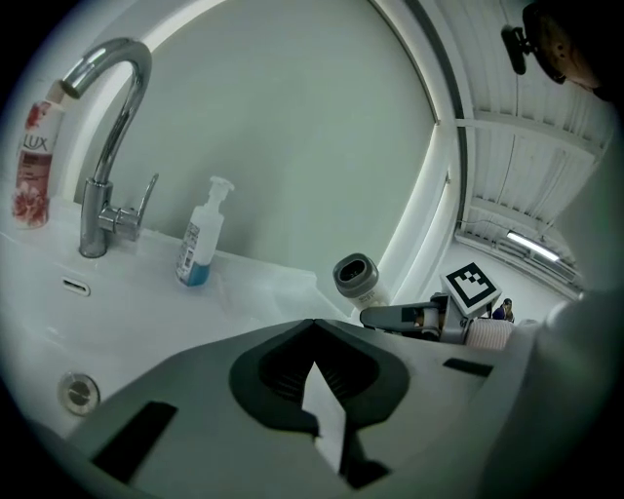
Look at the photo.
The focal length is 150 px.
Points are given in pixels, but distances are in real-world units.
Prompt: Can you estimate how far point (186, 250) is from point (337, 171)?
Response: Somewhere around 552mm.

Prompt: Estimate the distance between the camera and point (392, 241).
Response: About 1000mm.

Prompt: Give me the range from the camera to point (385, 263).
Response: Roughly 1004mm from the viewpoint.

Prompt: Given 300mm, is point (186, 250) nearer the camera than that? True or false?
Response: True.

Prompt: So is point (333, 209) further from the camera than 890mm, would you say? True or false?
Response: False.

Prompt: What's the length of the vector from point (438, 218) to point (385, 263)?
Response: That's roughly 1296mm.

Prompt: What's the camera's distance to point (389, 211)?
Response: Depth: 846mm.

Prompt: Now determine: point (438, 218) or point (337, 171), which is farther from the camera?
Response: The more distant is point (438, 218).

